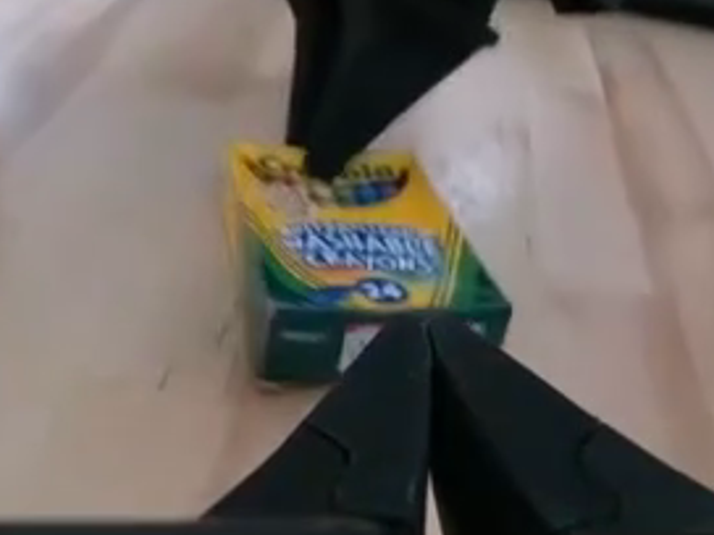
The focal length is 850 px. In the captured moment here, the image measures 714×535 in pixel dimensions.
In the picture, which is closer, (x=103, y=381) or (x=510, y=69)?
(x=103, y=381)

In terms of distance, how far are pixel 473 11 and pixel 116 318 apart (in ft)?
0.505

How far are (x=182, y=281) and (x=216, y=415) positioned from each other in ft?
0.194

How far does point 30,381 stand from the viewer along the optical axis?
23.0cm

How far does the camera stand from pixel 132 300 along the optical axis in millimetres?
264

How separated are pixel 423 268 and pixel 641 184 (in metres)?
0.171

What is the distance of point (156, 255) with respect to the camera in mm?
283

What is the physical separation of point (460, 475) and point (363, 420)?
0.048 feet

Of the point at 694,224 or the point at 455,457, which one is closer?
the point at 455,457

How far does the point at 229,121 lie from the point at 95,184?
0.251 feet

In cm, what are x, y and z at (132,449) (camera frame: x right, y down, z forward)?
(-5.7, 4.6, 21.7)

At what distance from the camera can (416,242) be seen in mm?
267

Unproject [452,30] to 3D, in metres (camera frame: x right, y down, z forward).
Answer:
(0.033, -0.081, 0.287)

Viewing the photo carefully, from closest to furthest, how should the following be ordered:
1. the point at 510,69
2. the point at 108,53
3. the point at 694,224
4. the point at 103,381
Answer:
1. the point at 103,381
2. the point at 694,224
3. the point at 108,53
4. the point at 510,69

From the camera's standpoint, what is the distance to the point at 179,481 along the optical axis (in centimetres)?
21.1

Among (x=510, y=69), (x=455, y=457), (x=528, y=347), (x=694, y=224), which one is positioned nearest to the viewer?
(x=455, y=457)

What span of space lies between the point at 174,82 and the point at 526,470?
0.354 m

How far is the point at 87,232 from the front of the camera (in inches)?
11.34

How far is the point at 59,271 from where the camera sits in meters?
0.269

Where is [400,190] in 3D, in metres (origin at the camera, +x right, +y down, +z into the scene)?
(0.015, -0.027, 0.291)

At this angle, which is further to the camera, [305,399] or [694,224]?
[694,224]

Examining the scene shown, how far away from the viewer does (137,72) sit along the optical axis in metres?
0.397

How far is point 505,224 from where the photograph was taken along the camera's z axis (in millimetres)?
336
